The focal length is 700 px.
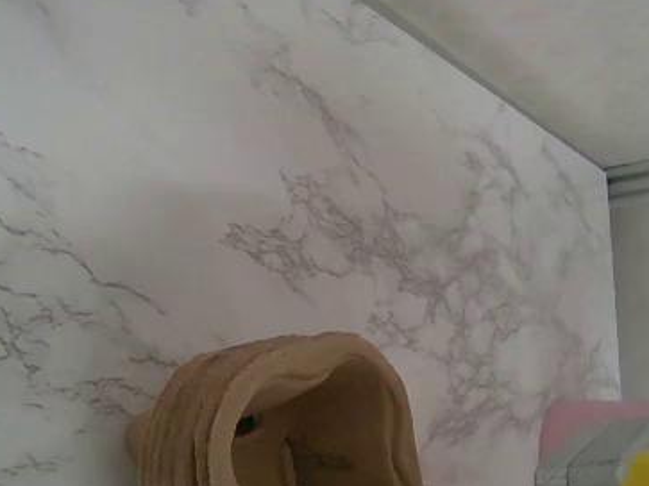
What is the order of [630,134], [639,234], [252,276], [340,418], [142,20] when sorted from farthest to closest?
[639,234] → [630,134] → [252,276] → [142,20] → [340,418]

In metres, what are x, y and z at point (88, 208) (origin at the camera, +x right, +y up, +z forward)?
(-0.092, 0.014, 0.266)

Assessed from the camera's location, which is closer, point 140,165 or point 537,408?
point 140,165

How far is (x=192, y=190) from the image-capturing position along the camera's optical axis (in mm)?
310

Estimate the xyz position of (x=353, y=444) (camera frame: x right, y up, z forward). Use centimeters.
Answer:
(1.1, -8.0, 27.6)

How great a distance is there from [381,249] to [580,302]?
1.071ft

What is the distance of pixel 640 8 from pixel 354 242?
0.889 ft

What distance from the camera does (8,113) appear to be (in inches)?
9.62

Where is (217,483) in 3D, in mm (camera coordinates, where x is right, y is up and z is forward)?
(-32, -71, 202)

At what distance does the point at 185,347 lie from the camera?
0.29 m

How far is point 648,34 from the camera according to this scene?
21.02 inches

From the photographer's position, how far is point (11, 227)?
0.24 metres

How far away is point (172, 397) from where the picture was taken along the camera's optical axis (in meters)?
0.23

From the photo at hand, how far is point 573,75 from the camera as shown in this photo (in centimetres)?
60.4

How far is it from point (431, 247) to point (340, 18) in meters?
0.16

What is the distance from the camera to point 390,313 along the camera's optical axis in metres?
0.42

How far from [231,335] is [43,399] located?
0.317 ft

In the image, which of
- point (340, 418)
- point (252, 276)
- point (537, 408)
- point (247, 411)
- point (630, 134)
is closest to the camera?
point (247, 411)

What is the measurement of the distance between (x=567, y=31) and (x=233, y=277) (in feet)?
1.14

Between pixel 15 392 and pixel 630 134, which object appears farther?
pixel 630 134

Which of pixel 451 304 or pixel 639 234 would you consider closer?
pixel 451 304

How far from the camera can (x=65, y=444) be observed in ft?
0.80

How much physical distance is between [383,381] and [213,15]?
0.625 feet
